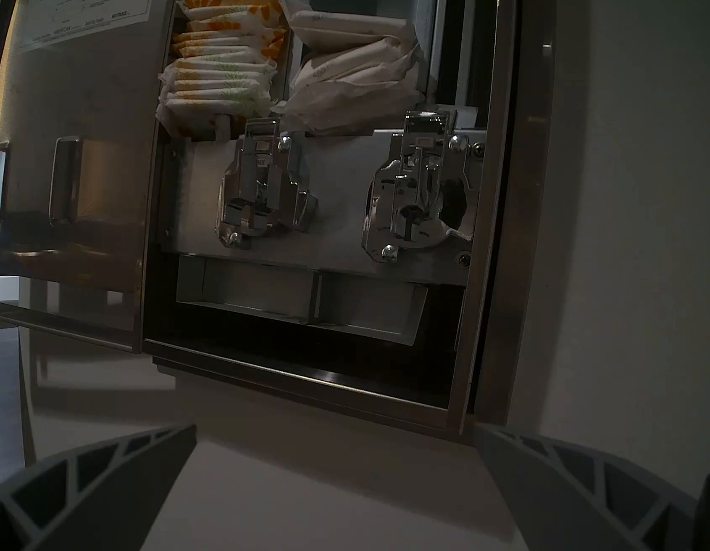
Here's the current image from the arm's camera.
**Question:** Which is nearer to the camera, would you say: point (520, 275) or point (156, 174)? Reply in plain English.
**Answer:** That's point (520, 275).

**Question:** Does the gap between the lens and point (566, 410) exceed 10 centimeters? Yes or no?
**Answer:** Yes.

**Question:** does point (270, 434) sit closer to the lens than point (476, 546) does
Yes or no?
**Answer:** No.

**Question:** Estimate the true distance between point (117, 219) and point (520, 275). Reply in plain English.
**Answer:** They're about 35.8 centimeters apart.

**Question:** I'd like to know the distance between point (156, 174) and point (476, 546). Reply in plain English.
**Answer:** 41.2 centimeters

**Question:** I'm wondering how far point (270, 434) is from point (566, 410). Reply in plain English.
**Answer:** The distance is about 24.9 centimeters.

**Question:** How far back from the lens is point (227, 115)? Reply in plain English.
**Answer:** It's about 33.2 centimeters away.

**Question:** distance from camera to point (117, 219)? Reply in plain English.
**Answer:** That's 37.3 centimeters.

